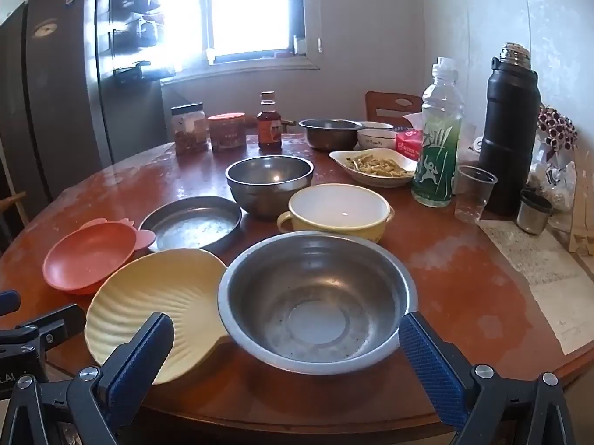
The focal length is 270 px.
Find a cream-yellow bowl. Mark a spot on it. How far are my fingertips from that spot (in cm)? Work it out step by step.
Where the fingertips would meet: pixel (290, 310), depth ≈ 12.9 cm
Cream-yellow bowl: pixel (335, 208), depth ≈ 33.6 cm
Ahead = object depth - fingertip depth = 33.6 - 12.9 = 20.7 cm
Right of the fingertips ≈ 5.8 cm
Down from the fingertips ≈ -7.2 cm
Total distance = √(ahead² + right² + down²) = √(20.7² + 5.8² + (-7.2)²) = 22.7 cm
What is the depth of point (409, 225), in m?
0.344
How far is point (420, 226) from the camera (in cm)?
33.8
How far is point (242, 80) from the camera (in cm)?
132.4
